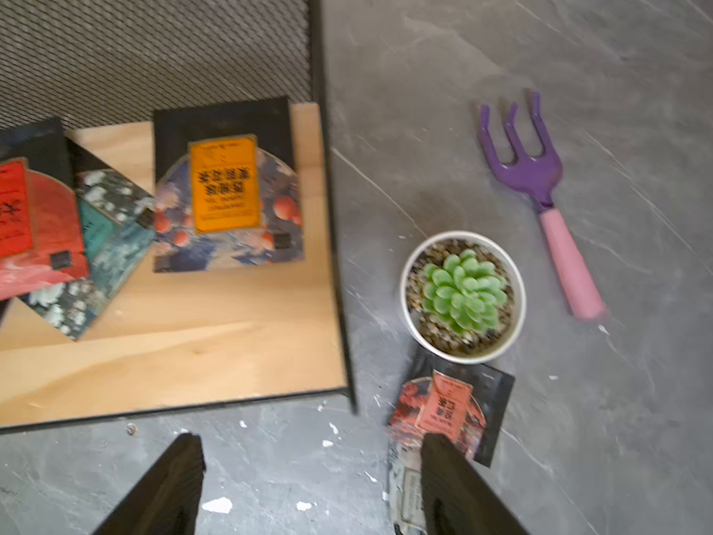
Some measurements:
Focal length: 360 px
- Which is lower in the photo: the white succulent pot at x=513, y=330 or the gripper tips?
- the gripper tips
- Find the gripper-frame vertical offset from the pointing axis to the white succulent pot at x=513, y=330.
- down 82 mm
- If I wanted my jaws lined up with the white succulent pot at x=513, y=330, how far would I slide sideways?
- right 151 mm
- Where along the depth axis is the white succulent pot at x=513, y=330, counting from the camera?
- 266 mm
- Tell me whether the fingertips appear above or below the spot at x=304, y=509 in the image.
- above
